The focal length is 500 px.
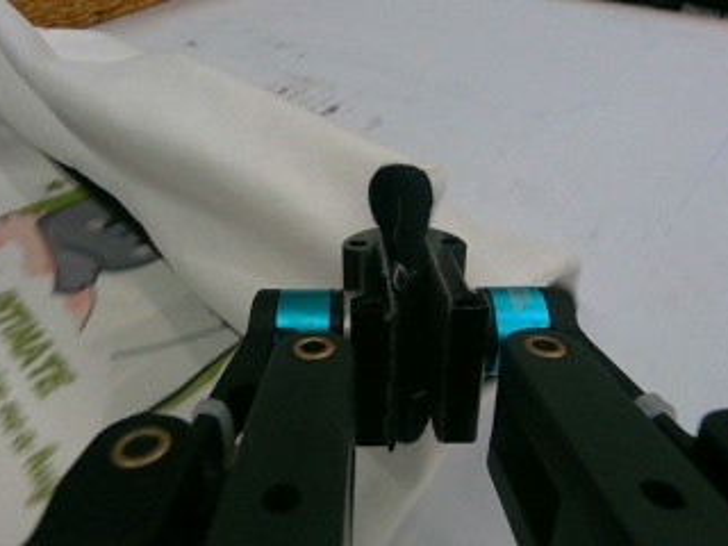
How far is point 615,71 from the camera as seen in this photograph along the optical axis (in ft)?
1.040

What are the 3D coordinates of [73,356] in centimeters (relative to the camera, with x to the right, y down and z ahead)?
(-10.3, 2.9, 17.2)

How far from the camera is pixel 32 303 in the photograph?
0.191 metres

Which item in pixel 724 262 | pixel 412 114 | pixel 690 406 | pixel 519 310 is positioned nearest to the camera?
pixel 519 310

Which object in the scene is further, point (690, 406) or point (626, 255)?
point (626, 255)

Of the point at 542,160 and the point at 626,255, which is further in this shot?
the point at 542,160

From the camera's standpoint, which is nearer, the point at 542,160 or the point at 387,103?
the point at 542,160

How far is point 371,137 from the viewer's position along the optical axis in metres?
0.271

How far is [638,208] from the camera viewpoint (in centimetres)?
21.7

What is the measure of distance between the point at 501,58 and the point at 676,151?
0.469 ft

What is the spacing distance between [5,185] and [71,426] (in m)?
0.172

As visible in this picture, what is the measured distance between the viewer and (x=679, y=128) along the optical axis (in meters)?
0.263

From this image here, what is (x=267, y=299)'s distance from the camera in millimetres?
90

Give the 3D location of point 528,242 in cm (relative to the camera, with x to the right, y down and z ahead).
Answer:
(6.7, -1.2, 20.2)

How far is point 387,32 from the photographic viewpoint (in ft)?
1.279

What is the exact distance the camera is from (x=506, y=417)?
7.4 cm

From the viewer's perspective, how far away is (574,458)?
0.054 metres

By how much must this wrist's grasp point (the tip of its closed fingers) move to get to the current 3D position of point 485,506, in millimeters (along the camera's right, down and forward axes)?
(26, 55, 18)

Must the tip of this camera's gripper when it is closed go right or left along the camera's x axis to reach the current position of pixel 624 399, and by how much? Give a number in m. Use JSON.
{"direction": "right", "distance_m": 0.026}

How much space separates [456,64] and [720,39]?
0.185 m

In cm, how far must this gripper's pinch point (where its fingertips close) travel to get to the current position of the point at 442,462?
5.7

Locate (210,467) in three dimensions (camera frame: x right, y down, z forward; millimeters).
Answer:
(-19, 24, 60)

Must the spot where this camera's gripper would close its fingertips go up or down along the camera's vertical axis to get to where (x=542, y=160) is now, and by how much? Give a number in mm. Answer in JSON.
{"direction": "up", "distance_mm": 62}

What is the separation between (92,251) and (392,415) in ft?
0.590

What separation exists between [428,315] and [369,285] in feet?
0.040

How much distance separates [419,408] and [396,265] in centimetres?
2.8

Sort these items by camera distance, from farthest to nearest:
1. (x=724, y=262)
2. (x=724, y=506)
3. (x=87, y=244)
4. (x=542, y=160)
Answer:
(x=542, y=160) > (x=87, y=244) > (x=724, y=262) > (x=724, y=506)
